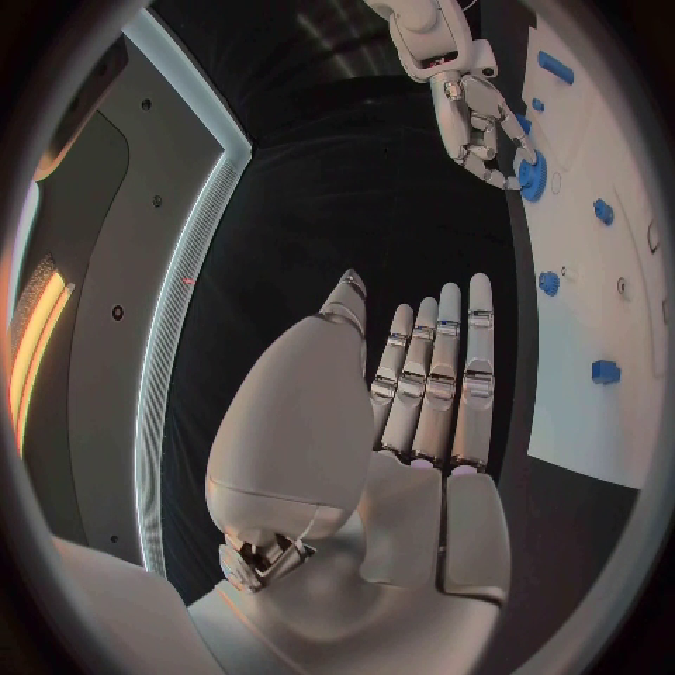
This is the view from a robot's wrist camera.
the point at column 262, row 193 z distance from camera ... 108.5 centimetres
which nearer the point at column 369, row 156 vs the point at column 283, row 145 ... the point at column 369, row 156
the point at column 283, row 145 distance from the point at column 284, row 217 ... 78.9 centimetres
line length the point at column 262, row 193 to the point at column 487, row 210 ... 129.2 centimetres
